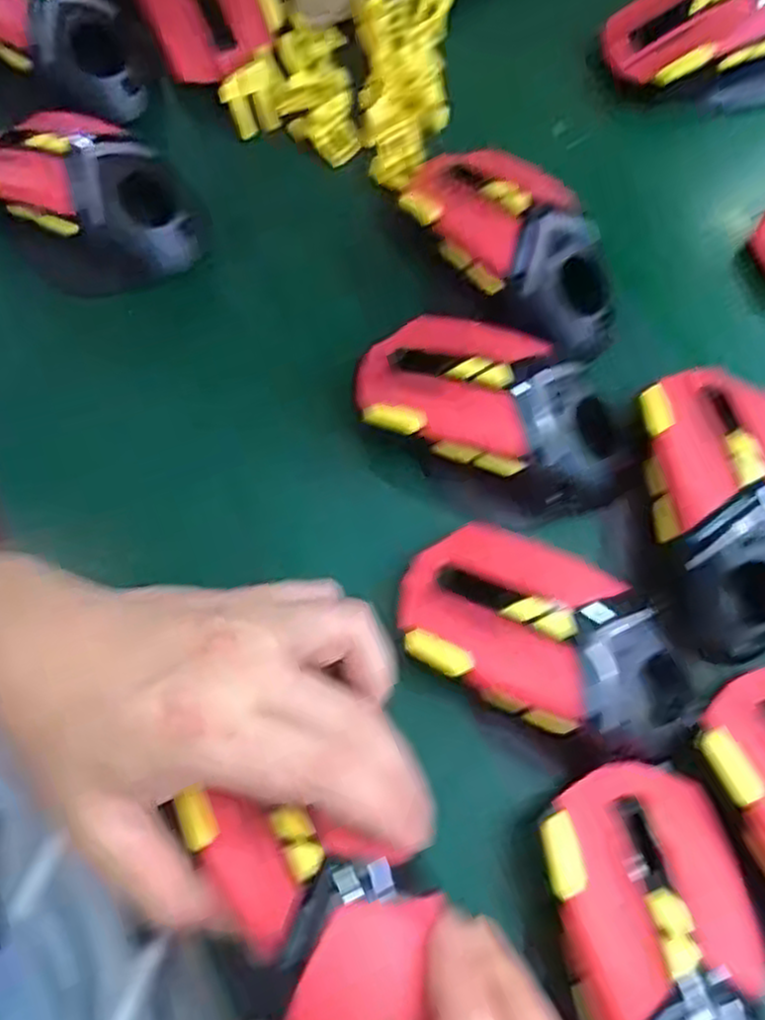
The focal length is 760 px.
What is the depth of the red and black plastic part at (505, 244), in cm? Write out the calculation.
Opposite edges: (416, 171), (609, 342)
True size ≈ 11.7 cm
Apparent size = sqrt((609 - 416)^2 + (342 - 171)^2) = 258 px
Distance = focal length * true size / apparent size = 760 * 11.7 / 258 = 34.5 cm
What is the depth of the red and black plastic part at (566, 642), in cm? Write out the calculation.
Opposite edges: (404, 572), (696, 714)
True size ≈ 12.2 cm
Apparent size = sqrt((696 - 404)^2 + (714 - 572)^2) = 325 px
Distance = focal length * true size / apparent size = 760 * 12.2 / 325 = 28.5 cm
